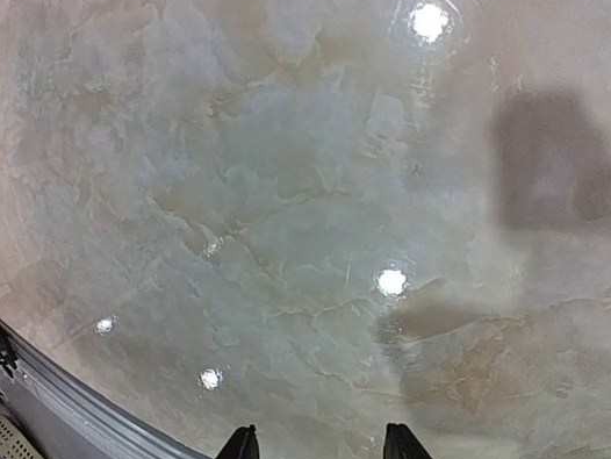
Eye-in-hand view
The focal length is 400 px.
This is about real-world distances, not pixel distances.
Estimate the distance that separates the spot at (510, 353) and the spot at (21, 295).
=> 44.1 centimeters
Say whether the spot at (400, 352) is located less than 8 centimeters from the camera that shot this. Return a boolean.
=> false
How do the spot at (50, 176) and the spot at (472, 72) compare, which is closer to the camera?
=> the spot at (472, 72)
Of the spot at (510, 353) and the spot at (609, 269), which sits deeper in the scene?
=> the spot at (510, 353)
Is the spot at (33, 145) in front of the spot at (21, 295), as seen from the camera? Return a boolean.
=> true
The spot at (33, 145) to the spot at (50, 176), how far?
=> 3.1 centimeters
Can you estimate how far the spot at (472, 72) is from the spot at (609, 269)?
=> 8.8 centimeters
